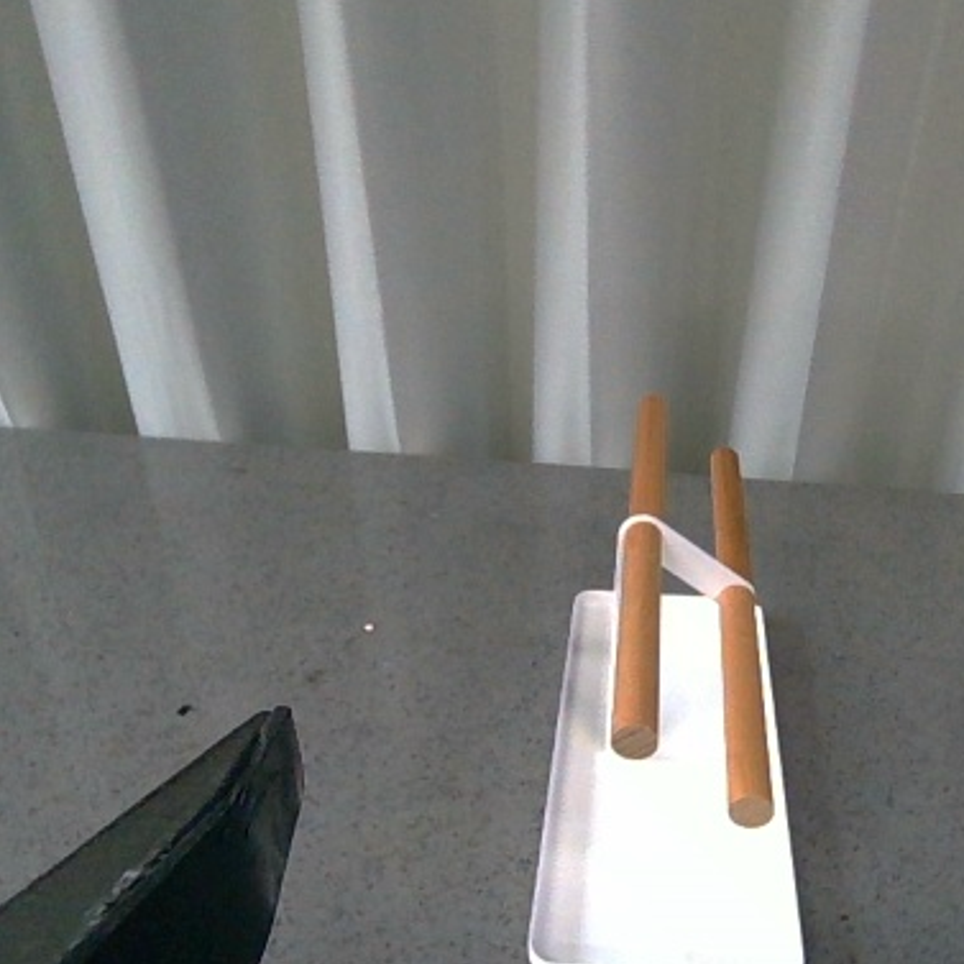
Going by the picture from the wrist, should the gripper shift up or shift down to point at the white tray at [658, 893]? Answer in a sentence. Pointing the TCP at the white tray means moving it in the image down.
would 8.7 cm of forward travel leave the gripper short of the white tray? yes
